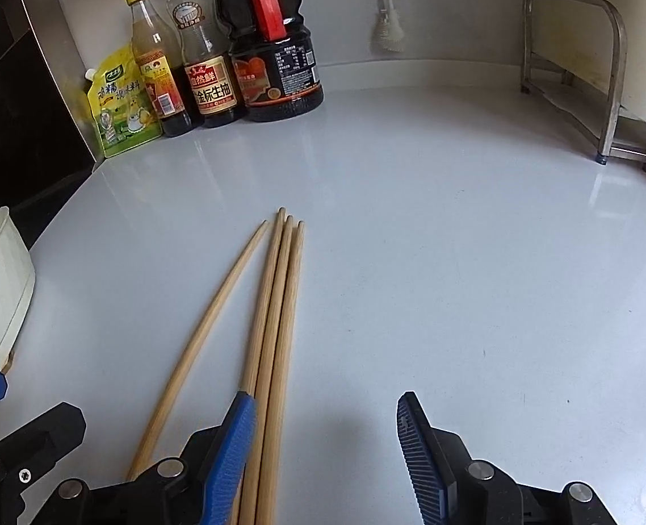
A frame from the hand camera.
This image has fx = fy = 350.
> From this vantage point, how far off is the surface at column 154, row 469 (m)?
0.067 metres
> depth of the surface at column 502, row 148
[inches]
11.1 inches
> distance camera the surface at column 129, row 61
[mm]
427 millimetres
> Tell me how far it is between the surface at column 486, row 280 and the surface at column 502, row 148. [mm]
174 millimetres
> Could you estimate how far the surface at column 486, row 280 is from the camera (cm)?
17.6 centimetres
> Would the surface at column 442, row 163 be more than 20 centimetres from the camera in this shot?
yep
